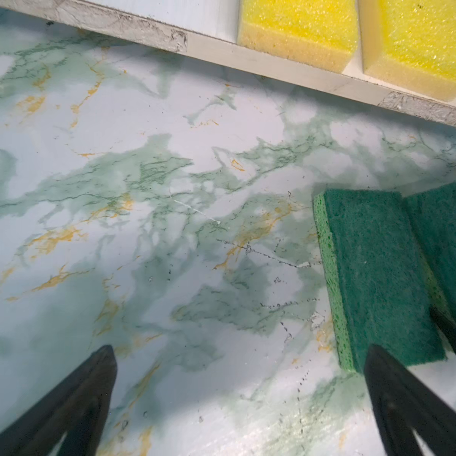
[request] Are the robot's fingers to the left of the green sponge @ column 368, row 246?
[A] Yes [B] No
[reply] A
[request] In the wrist camera image, which vertical direction is the green sponge @ column 368, row 246 from the yellow sponge @ column 307, row 32? Choose down or up.
[A] down [B] up
[reply] A
[request] would sliding the yellow sponge @ column 307, row 32 to the right take it further from the gripper?
[A] No [B] Yes
[reply] B
